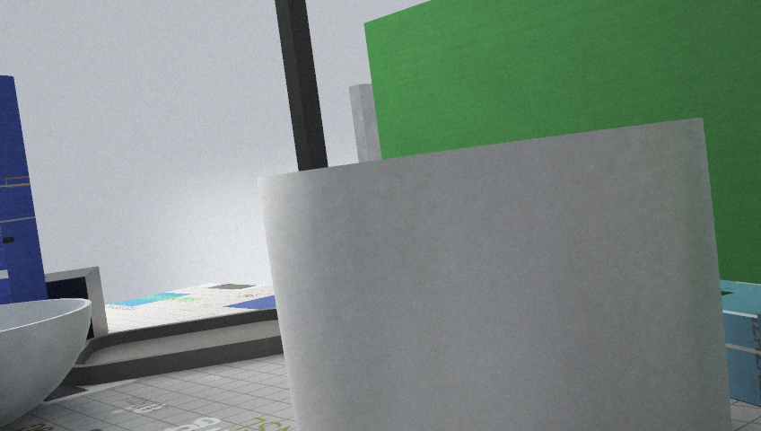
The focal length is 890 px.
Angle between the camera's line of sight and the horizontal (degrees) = 3
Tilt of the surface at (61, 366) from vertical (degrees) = 34
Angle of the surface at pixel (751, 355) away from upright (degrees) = 0
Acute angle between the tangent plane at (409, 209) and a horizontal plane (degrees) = 90
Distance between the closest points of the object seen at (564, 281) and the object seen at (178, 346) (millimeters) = 197
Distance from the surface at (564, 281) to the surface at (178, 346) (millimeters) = 431
